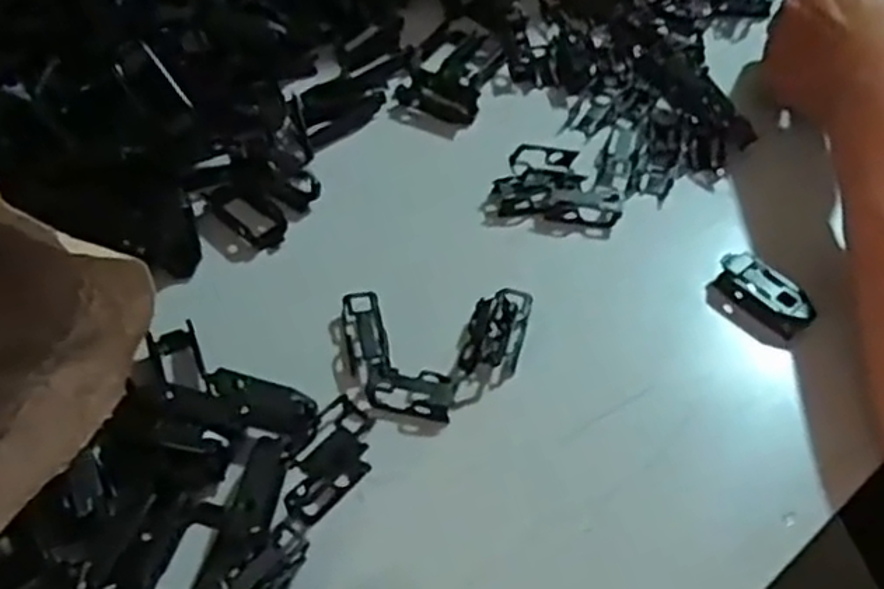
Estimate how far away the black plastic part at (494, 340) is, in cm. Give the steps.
Edge pixels: (505, 287), (484, 374)
Real size ≈ 4.2 cm
Apparent size = sqrt((505 - 484)^2 + (374 - 287)^2) = 89 px
Focal length ≈ 880 px
Distance = focal length * real size / apparent size = 880 * 4.2 / 89 = 41.5 cm
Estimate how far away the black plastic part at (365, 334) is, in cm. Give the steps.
Edge pixels: (357, 292), (368, 377)
Real size ≈ 4.0 cm
Apparent size = sqrt((368 - 357)^2 + (377 - 292)^2) = 86 px
Distance = focal length * real size / apparent size = 880 * 4.0 / 86 = 40.9 cm
